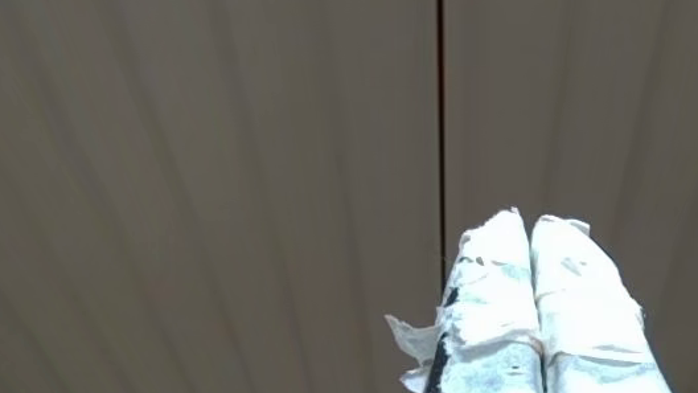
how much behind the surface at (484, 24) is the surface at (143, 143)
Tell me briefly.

6.3 centimetres behind.

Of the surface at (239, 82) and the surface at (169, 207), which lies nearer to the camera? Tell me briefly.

Going with the surface at (239, 82).

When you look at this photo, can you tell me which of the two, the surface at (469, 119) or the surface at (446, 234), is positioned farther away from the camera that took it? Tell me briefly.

The surface at (446, 234), by depth.

